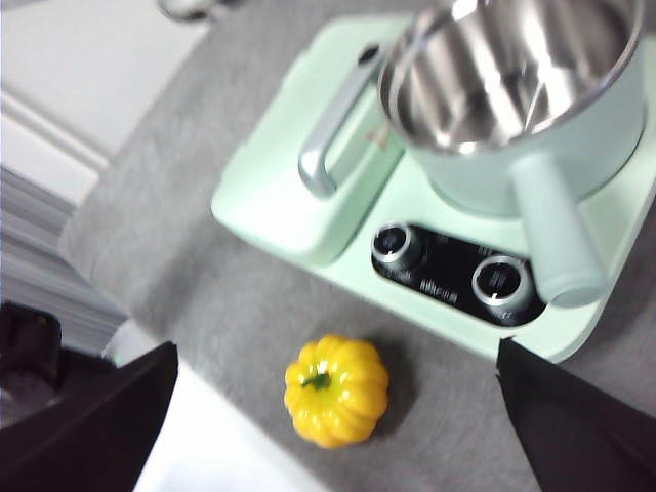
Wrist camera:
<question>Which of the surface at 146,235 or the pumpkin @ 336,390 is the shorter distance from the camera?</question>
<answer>The pumpkin @ 336,390</answer>
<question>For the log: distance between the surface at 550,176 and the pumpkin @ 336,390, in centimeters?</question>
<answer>Around 20.2 centimeters</answer>
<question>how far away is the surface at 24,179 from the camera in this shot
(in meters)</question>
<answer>Around 1.314 meters</answer>
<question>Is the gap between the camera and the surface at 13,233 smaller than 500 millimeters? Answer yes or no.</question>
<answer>No</answer>
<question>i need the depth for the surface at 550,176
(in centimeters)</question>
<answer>Around 25.5 centimeters</answer>
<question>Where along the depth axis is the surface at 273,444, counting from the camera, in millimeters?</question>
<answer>Around 403 millimeters</answer>
